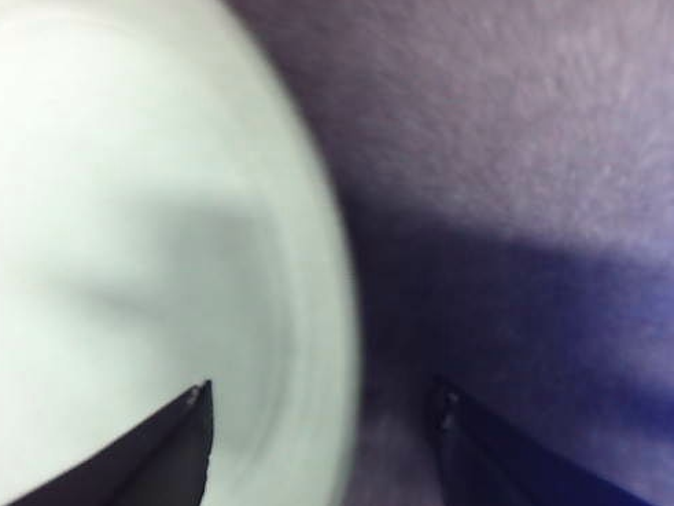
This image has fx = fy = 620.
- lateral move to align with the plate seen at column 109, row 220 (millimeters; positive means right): -56
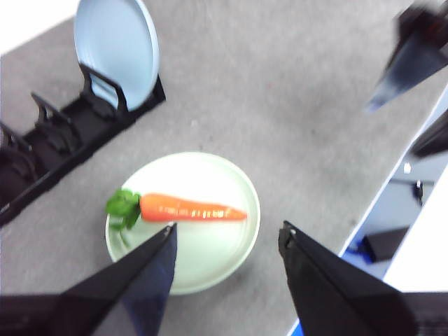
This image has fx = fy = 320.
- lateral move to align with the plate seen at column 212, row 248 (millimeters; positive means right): -22
